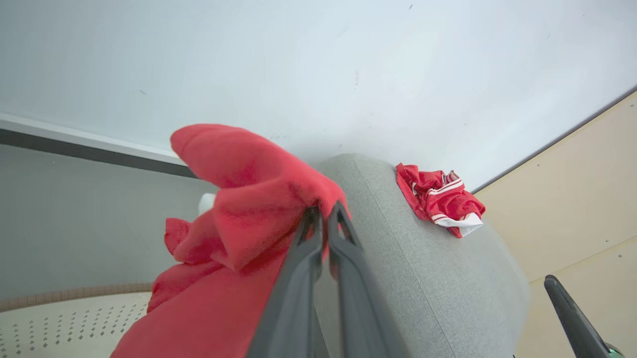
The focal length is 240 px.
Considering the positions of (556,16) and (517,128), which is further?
(517,128)

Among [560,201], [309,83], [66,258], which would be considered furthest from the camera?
[560,201]

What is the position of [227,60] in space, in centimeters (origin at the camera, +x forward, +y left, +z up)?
(43.0, 16.2, 22.8)

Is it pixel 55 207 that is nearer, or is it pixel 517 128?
pixel 55 207

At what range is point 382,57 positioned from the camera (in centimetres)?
53.1

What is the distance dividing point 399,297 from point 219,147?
397 millimetres

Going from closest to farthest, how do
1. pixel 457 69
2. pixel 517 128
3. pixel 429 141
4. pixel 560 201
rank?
pixel 457 69
pixel 429 141
pixel 517 128
pixel 560 201

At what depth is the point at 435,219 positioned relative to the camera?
0.471 meters

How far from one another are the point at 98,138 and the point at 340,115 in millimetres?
520

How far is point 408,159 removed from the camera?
0.933 m

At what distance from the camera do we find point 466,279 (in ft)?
1.539

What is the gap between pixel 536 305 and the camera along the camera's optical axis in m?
1.241

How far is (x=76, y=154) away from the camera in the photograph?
1.529 ft

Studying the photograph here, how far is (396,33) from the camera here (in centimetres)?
49.5

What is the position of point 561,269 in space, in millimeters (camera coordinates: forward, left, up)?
(1208, -1270, -422)

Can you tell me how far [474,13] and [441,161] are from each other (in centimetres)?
63.0

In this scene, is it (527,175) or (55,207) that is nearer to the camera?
(55,207)

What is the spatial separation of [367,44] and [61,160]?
647mm

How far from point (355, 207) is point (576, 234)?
144.7 centimetres

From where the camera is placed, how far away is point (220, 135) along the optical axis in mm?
118

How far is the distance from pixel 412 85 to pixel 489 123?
1.674ft

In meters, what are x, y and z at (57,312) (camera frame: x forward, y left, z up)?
(0.251, 0.288, -0.137)

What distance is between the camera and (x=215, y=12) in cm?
36.5
